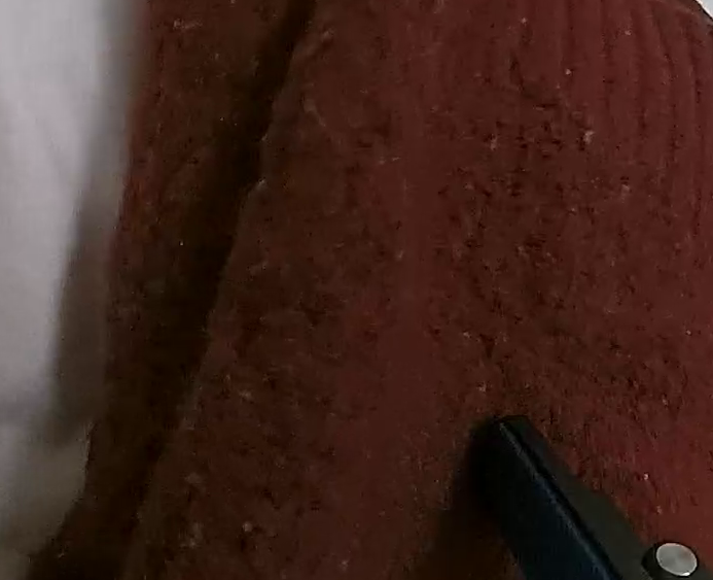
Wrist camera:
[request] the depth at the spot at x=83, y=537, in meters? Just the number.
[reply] 0.09
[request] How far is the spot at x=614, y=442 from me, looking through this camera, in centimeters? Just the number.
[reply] 13
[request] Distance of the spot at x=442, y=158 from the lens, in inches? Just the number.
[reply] 5
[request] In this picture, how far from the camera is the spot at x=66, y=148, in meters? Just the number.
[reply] 0.10
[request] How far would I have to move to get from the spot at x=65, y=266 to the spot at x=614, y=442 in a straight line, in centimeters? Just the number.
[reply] 12
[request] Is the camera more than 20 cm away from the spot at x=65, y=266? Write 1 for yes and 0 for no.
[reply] 0
